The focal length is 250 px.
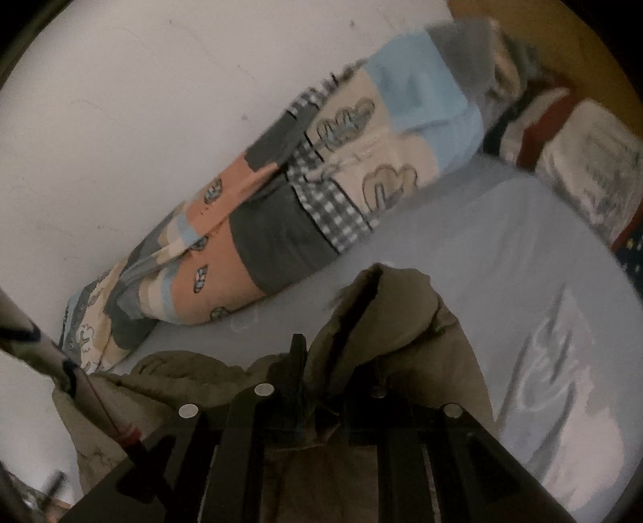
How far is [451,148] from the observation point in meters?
0.276

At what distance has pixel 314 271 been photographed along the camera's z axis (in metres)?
0.358

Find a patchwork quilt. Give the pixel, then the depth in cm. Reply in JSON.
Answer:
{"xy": [281, 193], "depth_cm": 36.5}

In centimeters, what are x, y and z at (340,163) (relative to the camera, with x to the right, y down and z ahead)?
(3.3, -15.9, 32.0)

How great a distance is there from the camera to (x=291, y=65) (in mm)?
520

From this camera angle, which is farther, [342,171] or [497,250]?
[342,171]

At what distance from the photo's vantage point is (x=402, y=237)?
0.329 meters

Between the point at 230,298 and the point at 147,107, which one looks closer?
the point at 230,298

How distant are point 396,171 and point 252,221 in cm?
22.3

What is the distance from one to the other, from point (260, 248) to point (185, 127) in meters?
0.582

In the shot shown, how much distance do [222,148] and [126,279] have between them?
492 mm

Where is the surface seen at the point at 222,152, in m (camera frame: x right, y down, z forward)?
(-0.301, -0.395, 0.669)

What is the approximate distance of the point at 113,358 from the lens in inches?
18.60

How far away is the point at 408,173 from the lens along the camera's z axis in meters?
0.295

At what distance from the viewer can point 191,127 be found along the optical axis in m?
0.586

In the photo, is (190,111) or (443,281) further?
(190,111)

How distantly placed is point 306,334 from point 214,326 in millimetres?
190

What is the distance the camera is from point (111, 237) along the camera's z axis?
2.445 ft
